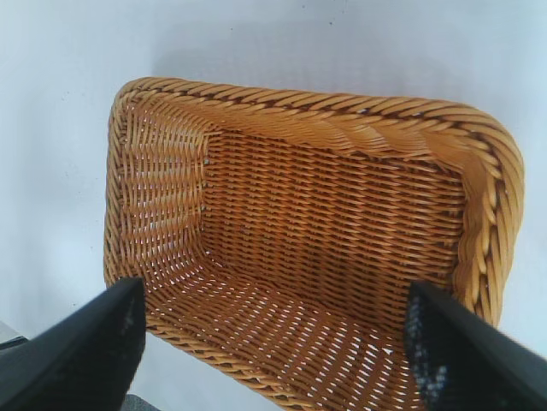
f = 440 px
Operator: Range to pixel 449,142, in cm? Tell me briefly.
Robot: Pixel 449,142 lies at roughly 20.7 cm from the camera.
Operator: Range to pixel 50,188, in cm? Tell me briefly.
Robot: Pixel 50,188 lies at roughly 51.0 cm from the camera.
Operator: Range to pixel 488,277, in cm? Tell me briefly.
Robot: Pixel 488,277 lies at roughly 19.4 cm from the camera.
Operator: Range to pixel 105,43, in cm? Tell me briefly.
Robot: Pixel 105,43 lies at roughly 44.4 cm from the camera.
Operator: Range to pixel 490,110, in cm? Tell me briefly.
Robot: Pixel 490,110 lies at roughly 26.9 cm from the camera.
